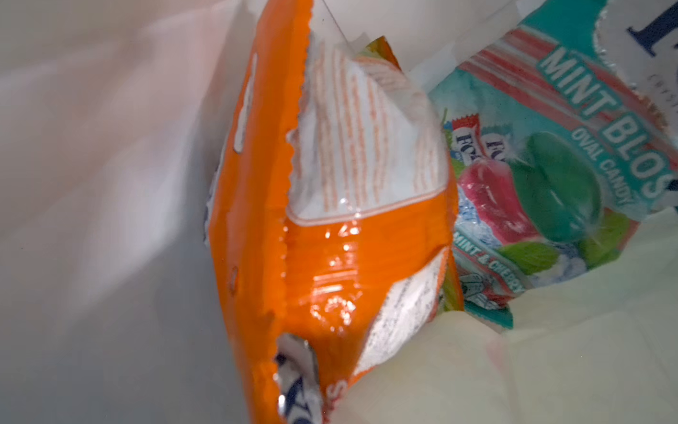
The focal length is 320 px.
Please give distance of pixel x=340, y=105 from pixel x=323, y=108. Measure in centimetres.

0.4 cm

Give the pixel coordinates of the crinkly orange-and-white foil packet. Write "null" for anything that's not in the picture.

x=340, y=204

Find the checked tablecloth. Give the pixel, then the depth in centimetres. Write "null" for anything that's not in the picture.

null

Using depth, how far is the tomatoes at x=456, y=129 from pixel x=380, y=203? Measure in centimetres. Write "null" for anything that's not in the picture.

null

